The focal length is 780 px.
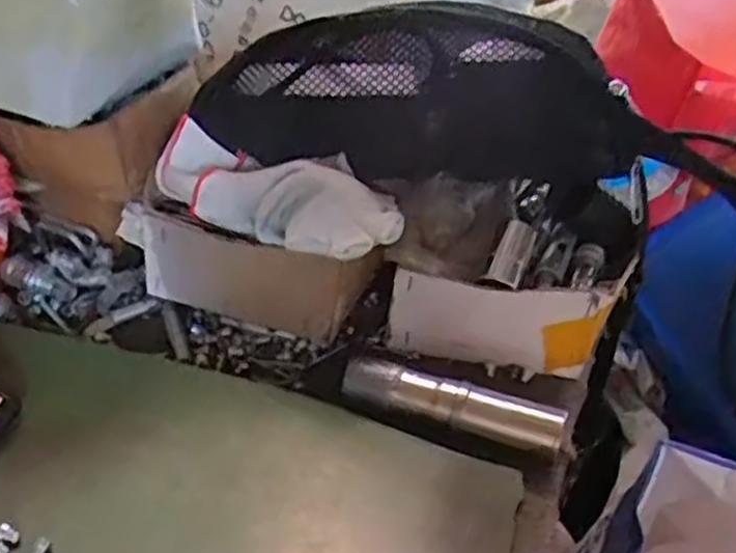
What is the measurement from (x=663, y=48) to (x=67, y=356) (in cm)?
63.8

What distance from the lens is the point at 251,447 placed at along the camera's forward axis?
0.399 m

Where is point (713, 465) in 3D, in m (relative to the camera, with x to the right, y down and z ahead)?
(0.228, 0.124, 0.508)

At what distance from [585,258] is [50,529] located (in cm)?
33.6

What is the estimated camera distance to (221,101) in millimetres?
494

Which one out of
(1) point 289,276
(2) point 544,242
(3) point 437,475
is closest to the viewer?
(3) point 437,475

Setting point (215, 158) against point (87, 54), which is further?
point (215, 158)

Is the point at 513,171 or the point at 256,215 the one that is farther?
the point at 513,171

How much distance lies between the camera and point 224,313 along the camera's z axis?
47.5 cm

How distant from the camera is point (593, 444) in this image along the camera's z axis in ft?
1.885

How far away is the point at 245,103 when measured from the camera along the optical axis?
490 mm

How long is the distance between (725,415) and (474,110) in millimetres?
624

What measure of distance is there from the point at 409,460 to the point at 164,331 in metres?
0.177

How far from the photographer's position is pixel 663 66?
806 mm

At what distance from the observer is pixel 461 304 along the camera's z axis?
445 millimetres

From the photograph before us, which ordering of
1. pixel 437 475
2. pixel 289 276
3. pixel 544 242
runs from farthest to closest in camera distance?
pixel 544 242 > pixel 289 276 > pixel 437 475

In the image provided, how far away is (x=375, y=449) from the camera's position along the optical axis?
40.4 cm

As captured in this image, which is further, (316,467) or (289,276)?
(289,276)

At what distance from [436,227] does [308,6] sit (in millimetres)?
359

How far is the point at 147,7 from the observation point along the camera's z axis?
0.431 metres

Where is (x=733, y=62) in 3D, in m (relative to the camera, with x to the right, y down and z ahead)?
(0.487, -0.285, 1.035)

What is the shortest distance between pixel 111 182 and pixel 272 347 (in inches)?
5.49

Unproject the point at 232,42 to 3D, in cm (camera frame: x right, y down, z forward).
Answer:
(-13.0, -22.5, 75.2)
